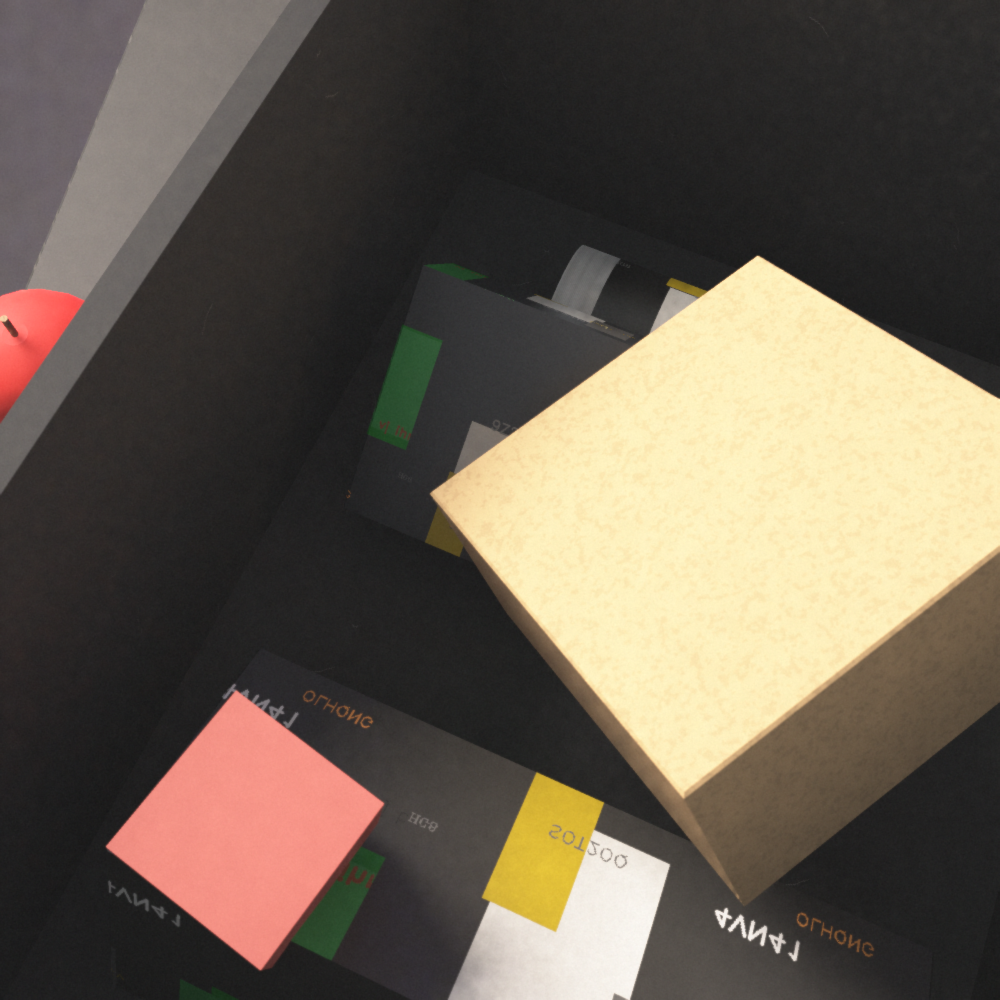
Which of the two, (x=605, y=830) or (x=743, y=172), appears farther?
(x=743, y=172)

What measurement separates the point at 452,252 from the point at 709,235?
104 mm

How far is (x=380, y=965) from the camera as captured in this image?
27.7cm

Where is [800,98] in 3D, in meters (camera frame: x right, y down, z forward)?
(0.100, -0.133, 0.380)

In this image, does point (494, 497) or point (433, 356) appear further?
point (433, 356)

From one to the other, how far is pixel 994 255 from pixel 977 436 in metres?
0.17

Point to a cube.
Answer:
[248,830]

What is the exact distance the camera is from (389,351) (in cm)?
45.4

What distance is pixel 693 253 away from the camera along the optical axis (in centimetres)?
47.4

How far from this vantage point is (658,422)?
0.30m

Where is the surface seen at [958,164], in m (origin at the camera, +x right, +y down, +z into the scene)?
(0.151, -0.110, 0.377)

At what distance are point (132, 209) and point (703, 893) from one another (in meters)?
0.35

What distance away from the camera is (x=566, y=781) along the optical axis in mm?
391

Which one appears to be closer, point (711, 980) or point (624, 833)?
point (711, 980)

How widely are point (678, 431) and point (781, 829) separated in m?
0.10

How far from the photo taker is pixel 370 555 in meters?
0.42

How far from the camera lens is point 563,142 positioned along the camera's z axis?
0.45m

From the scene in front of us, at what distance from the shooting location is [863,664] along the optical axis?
9.38 inches
